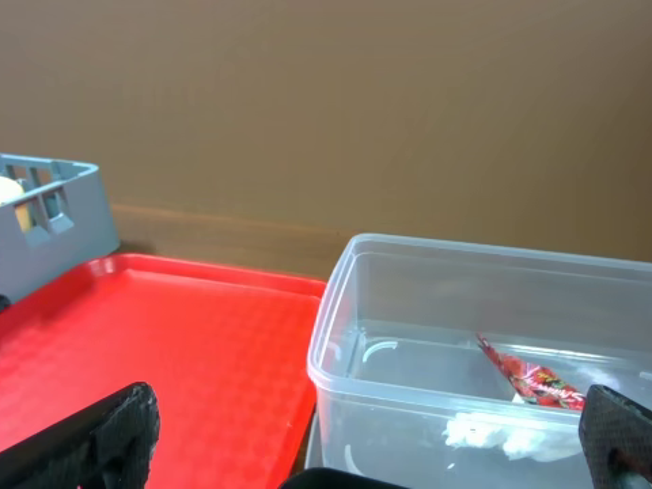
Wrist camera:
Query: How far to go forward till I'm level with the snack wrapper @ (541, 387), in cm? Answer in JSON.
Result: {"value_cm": 16.8}
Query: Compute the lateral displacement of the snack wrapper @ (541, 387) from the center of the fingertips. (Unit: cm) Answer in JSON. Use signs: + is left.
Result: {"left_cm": -12.0}
